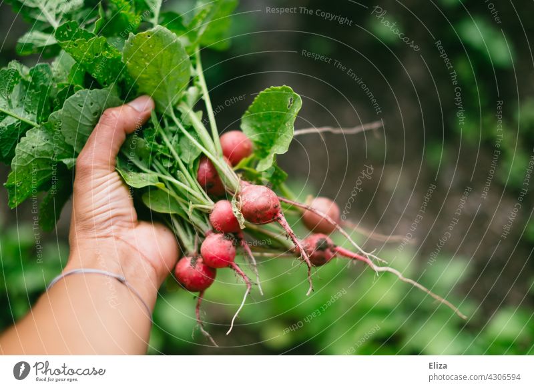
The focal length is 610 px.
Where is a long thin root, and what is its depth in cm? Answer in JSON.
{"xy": [399, 276], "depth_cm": 39.3}
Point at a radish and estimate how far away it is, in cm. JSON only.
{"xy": [329, 251], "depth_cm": 40.2}
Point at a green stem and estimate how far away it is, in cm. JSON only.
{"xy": [208, 103], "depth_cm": 38.7}
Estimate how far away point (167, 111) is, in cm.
38.4
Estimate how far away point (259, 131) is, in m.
0.376
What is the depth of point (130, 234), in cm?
37.8
